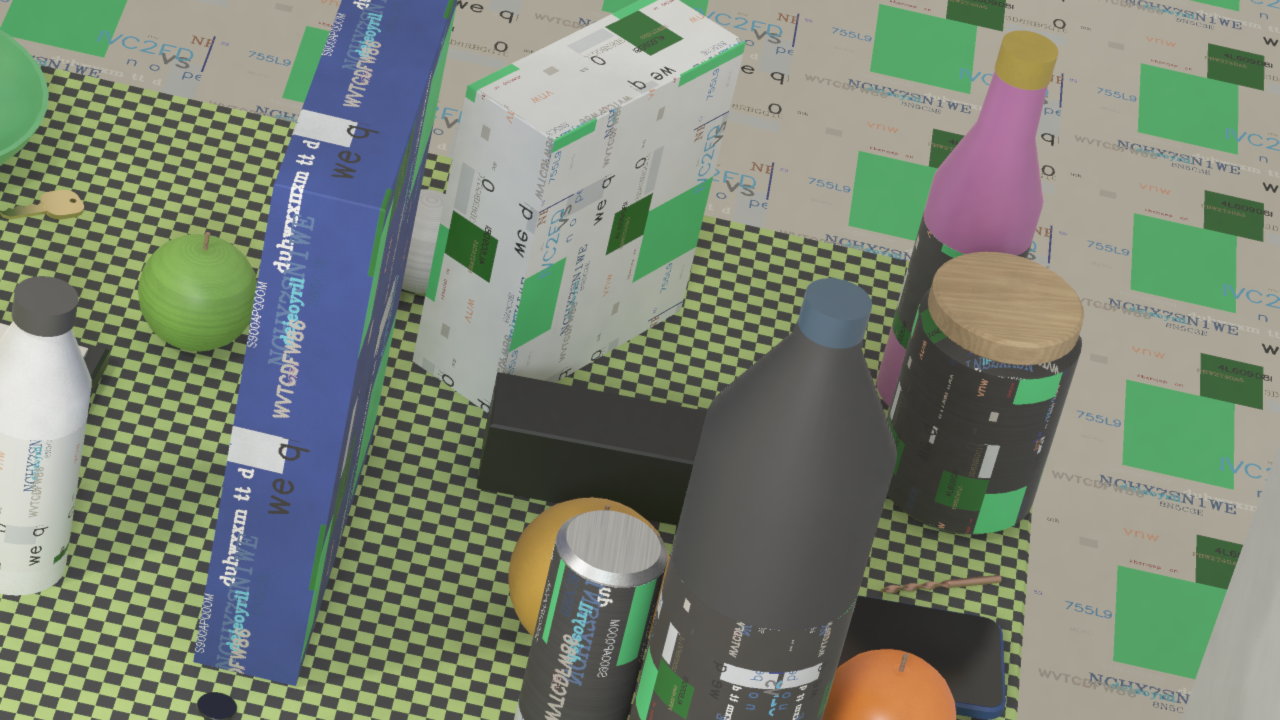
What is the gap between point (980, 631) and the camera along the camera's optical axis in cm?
221.9

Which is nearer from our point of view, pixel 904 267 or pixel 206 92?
pixel 904 267

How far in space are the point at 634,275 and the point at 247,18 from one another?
1.438 metres

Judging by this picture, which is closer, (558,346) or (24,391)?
(24,391)

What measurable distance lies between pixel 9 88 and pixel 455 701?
50.6 centimetres

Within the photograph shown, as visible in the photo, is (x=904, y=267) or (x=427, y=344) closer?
(x=427, y=344)

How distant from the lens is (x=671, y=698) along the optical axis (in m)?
2.004

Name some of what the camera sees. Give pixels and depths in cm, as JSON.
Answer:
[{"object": "key", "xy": [50, 206], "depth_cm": 236.4}, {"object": "jar", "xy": [982, 391], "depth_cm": 222.8}]

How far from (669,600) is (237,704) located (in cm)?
23.4

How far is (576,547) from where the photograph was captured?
201.3 centimetres

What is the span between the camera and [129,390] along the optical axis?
88.83 inches

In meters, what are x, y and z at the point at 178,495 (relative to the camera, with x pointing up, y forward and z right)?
(-0.069, 2.197, -0.234)

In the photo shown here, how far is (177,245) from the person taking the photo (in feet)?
7.447

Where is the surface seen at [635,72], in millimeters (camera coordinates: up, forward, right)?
(149, 2250, -2)

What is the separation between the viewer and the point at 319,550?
80.63 inches

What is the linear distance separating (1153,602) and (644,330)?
1033mm

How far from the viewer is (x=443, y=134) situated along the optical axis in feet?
11.909

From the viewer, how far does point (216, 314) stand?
2.259 metres
